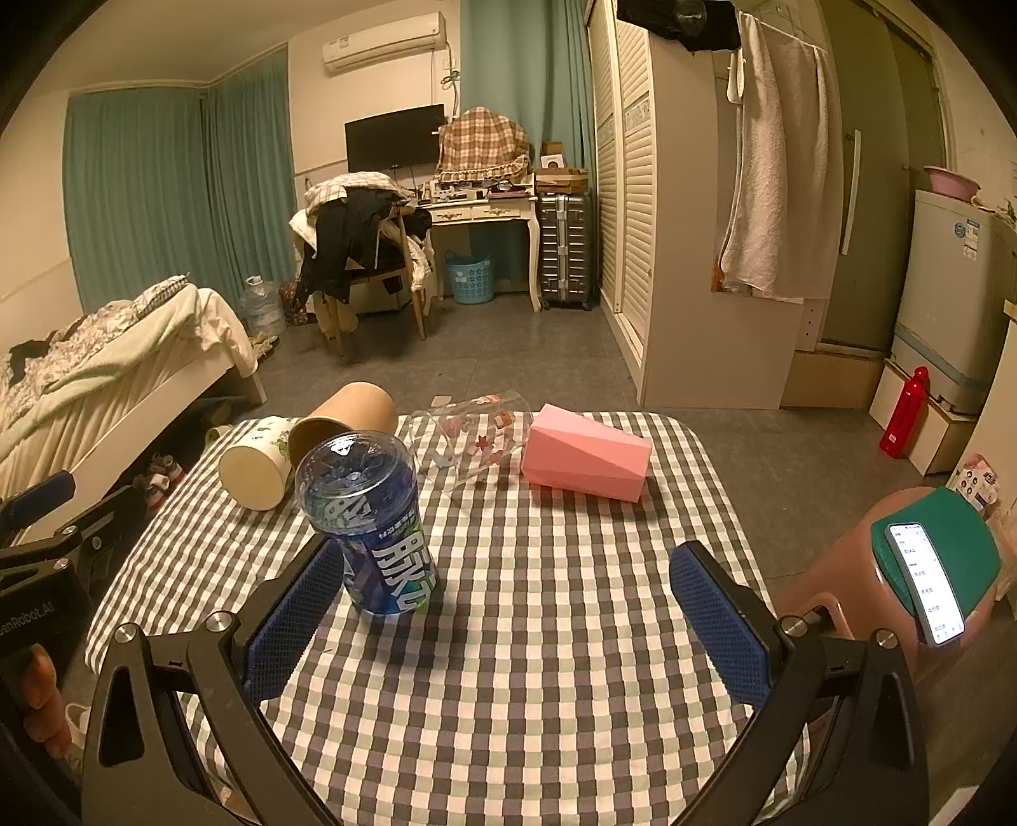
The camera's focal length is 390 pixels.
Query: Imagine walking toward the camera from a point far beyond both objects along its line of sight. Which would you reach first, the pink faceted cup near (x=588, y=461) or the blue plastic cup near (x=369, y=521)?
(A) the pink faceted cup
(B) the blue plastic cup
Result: A
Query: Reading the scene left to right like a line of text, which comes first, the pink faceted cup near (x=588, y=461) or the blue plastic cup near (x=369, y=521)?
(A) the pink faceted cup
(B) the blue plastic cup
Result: B
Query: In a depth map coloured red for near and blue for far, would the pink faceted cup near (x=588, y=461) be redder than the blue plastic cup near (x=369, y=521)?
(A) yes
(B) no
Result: B
